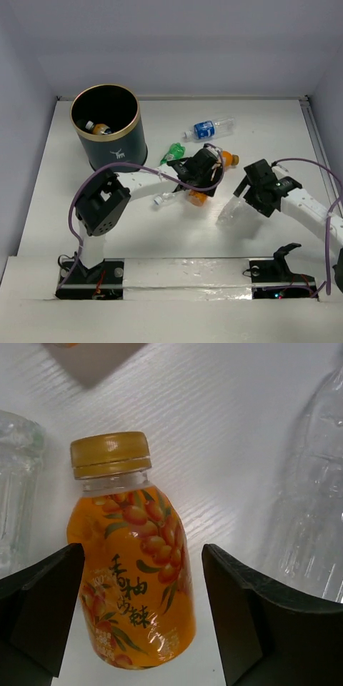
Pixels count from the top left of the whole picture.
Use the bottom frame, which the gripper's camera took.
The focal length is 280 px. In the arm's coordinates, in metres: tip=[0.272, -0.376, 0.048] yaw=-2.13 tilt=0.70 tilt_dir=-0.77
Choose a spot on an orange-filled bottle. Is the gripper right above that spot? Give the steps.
Orange-filled bottle: at (133, 579)
Going straight down, the gripper lands at: (141, 548)
Error right in the image ≈ -0.007 m
Error up in the image ≈ -0.007 m
Image right, in the arm's axes = (cos(yaw), sin(yaw)) = (cos(-2.13), sin(-2.13)) = (-0.531, -0.848)
Image up, in the arm's axes = (-sin(yaw), cos(yaw)) = (0.848, -0.531)
Move = error right × image right + error up × image up = -0.007 × (-0.531, -0.848) + (-0.007) × (0.848, -0.531) = (-0.002, 0.010) m
Goal = tip + move = (0.272, -0.376) + (-0.002, 0.010) = (0.270, -0.366) m
Distance to move = √((-0.002)² + 0.010²) = 0.010 m
Lined up (within 0.02 m)? 0.010 < 0.02, so yes
